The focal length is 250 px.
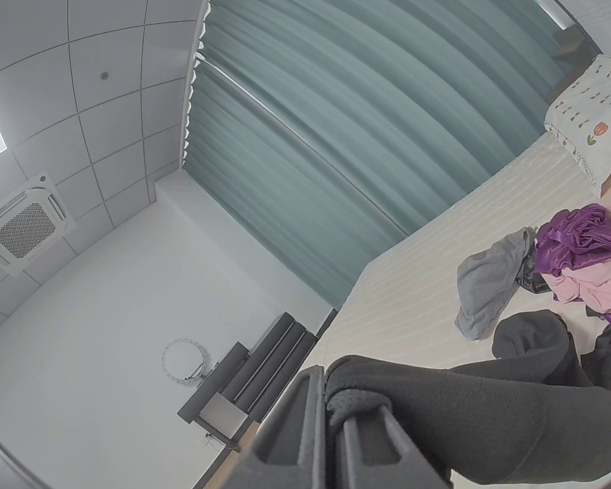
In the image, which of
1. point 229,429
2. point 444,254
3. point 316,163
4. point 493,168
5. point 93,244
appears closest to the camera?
point 444,254

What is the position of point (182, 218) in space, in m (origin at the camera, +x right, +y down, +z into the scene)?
(-1.621, -0.334, 3.094)

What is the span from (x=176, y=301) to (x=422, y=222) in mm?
2814

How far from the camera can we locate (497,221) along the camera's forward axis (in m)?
0.757

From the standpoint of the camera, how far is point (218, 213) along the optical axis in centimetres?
316.1

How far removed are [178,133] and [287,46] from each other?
1.837 metres

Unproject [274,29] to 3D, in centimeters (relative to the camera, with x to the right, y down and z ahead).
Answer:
(-25.4, -155.7, 144.9)

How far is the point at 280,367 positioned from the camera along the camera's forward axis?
8.673 ft

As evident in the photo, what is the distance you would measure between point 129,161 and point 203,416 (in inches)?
112.83

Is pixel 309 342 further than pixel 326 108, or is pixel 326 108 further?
pixel 309 342

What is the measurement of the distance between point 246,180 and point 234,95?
902 millimetres

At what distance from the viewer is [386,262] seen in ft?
5.253

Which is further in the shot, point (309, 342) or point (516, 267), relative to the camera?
point (309, 342)

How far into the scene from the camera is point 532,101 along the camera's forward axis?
909 millimetres

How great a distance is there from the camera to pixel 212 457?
2.196 m

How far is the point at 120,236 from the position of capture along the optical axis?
285.9 cm

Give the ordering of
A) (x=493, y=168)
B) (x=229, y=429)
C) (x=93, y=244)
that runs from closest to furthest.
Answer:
(x=493, y=168) → (x=229, y=429) → (x=93, y=244)

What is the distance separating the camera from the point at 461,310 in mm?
552

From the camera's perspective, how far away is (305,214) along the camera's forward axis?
2447 mm

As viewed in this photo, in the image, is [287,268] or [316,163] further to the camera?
[287,268]

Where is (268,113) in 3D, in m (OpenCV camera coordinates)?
(-0.320, -1.101, 1.939)

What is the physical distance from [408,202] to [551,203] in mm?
1229

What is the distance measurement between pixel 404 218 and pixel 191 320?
2.604m
